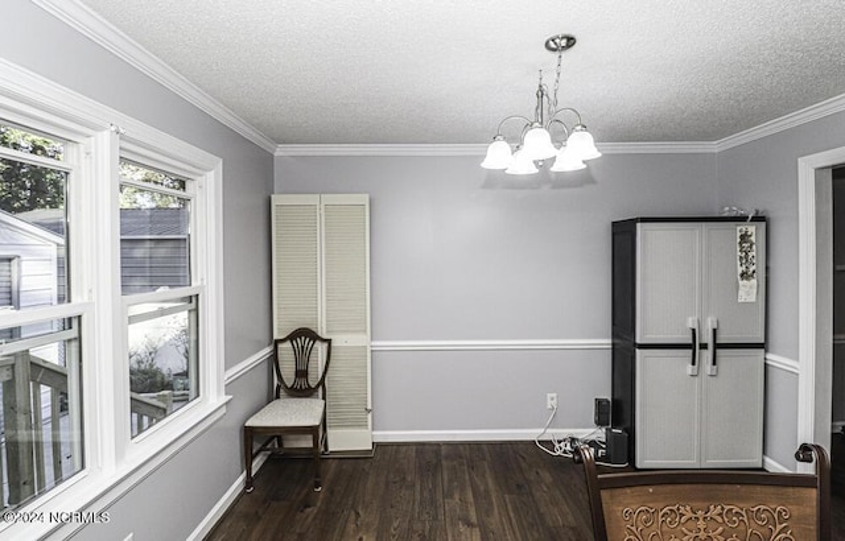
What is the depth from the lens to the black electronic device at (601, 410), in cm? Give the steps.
Edges: (602, 397), (602, 427)
Physical size across the line of sight: about 24.6 cm
Size in pixels = 427 - 397 = 30 px
Focal length: about 450 px
Distance = focal length * physical size / size in pixels = 450 * 24.6 / 30 = 369.0 cm
